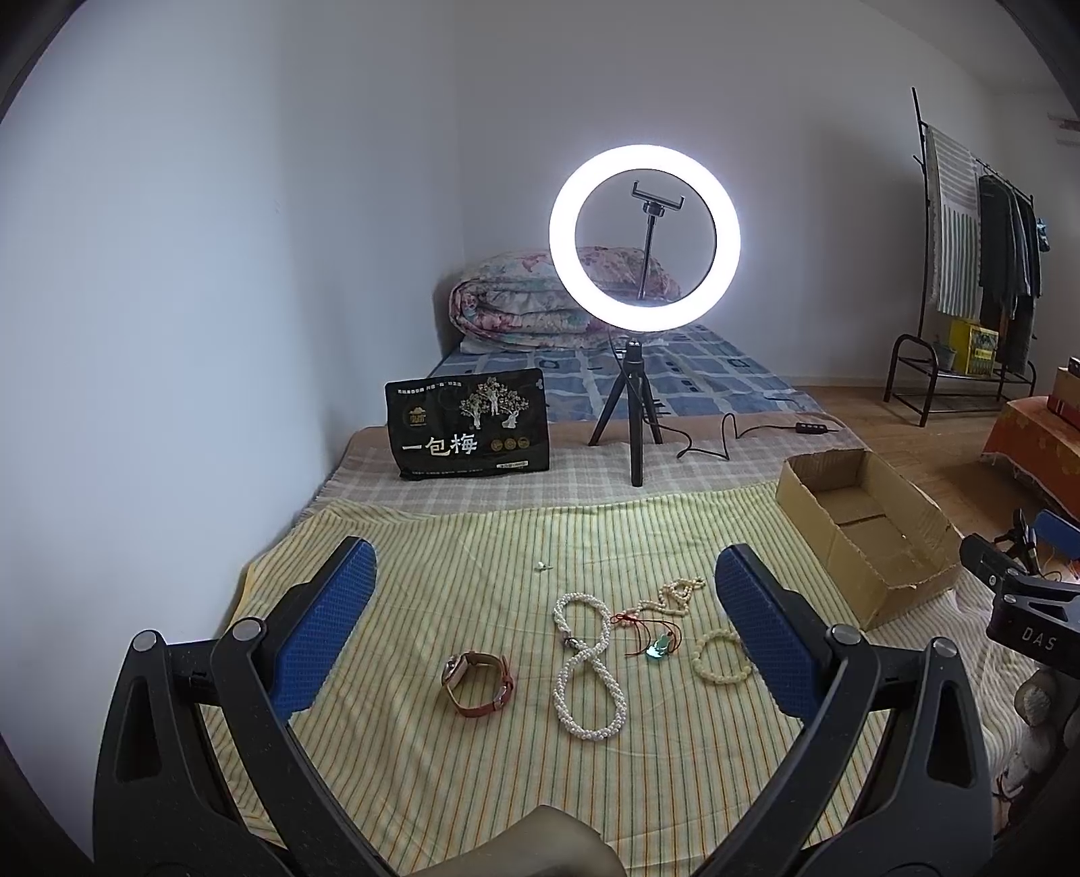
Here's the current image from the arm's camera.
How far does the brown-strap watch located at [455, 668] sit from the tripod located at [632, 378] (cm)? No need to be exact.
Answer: approx 44 cm
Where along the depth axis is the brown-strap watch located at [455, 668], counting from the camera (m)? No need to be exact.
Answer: 0.29 m from the camera.
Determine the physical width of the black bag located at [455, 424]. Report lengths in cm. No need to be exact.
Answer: Around 15 cm across.
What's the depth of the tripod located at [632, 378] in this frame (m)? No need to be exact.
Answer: 0.59 m, roughly.
